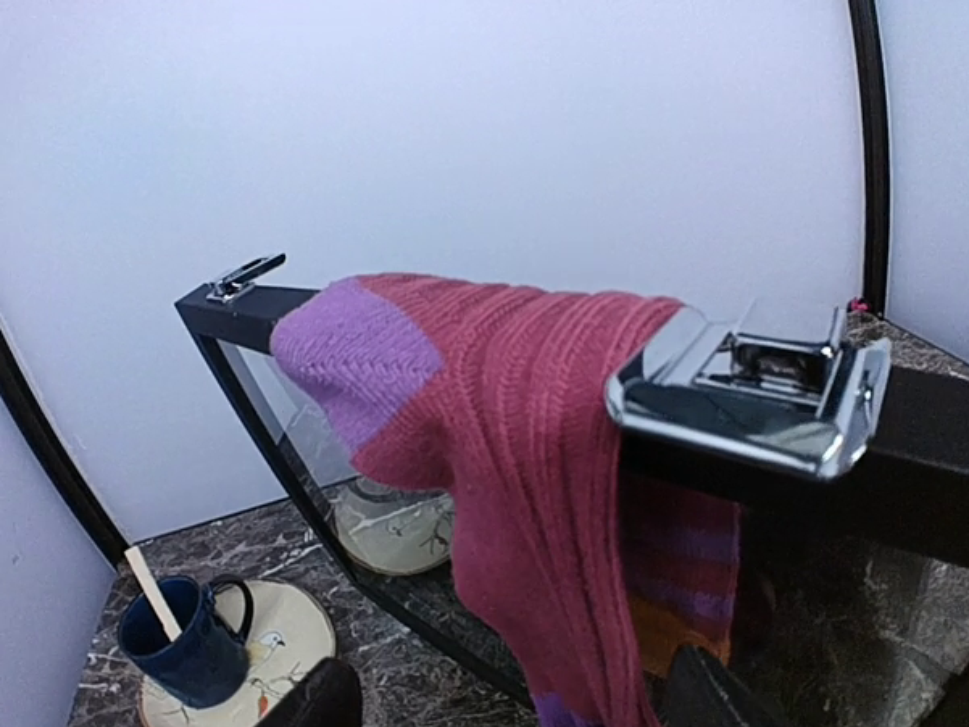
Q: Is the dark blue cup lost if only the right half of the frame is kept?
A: yes
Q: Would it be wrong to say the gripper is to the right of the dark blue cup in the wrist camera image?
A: no
